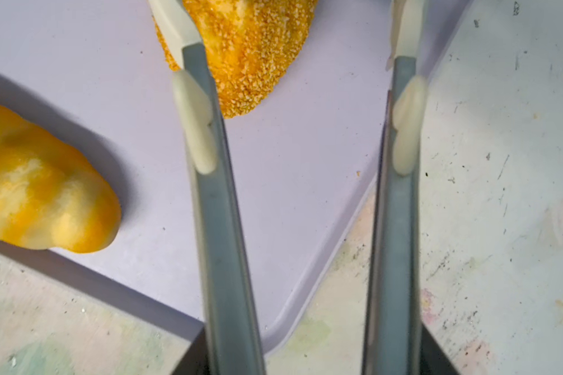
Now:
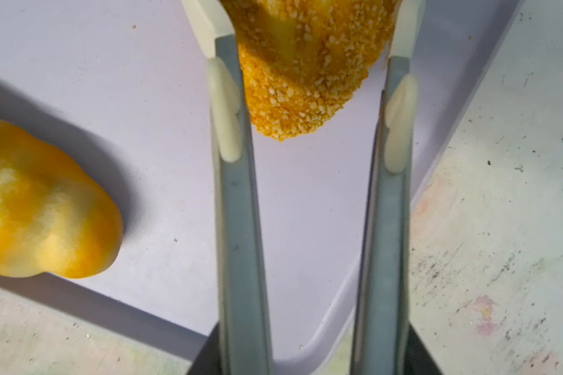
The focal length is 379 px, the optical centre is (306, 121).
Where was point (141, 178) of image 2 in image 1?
[138, 174]
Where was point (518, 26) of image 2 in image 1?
[448, 64]
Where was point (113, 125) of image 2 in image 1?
[118, 130]
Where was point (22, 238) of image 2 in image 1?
[42, 214]
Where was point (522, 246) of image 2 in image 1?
[455, 246]
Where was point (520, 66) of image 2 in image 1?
[450, 96]
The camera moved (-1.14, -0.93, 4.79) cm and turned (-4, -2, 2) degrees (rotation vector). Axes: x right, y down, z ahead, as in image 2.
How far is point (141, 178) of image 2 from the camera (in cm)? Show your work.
Same point in image 1: (138, 174)
Lens distortion: small
Without the rotation = (138, 174) rotated by (4, 2, -2) degrees = (156, 152)
Shift in y = 152 - 178 = -26 px
Pixels from centre = 152 - 121 = 31 px
Depth = (focal length × move down - pixels from centre × move ahead) / shift = (379 × (-0.93) - 31 × 4.79) / (-26) = (-352.47 - 148.49) / (-26) = -500.96 / (-26) = 19.3 cm
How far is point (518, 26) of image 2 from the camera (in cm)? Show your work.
Same point in image 1: (448, 64)
Lens distortion: small
Without the rotation = (448, 64) rotated by (4, 2, -2) degrees = (463, 30)
Shift in x = 463 - 518 = -55 px
Pixels from centre = 463 - 306 = 157 px
Depth = (focal length × move right - pixels from centre × move ahead) / shift = (379 × (-1.14) - 157 × 4.79) / (-55) = (-432.06 - 752.03) / (-55) = -1184.09 / (-55) = 21.5 cm
